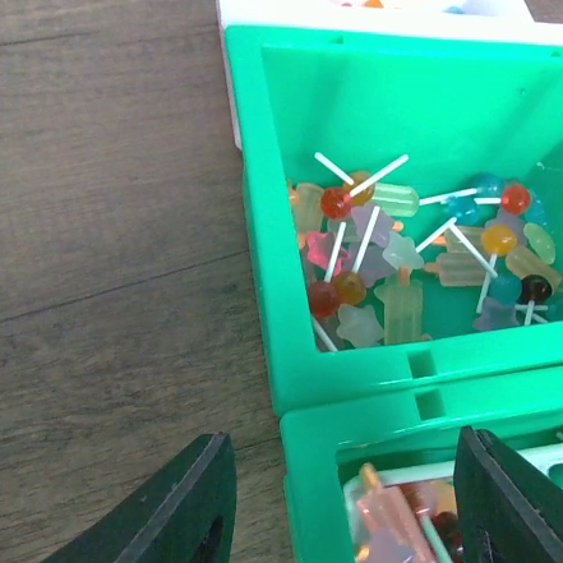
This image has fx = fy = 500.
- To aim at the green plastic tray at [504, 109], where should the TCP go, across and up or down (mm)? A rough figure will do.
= right 65, up 49
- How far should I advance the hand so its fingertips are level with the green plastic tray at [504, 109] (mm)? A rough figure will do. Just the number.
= 142
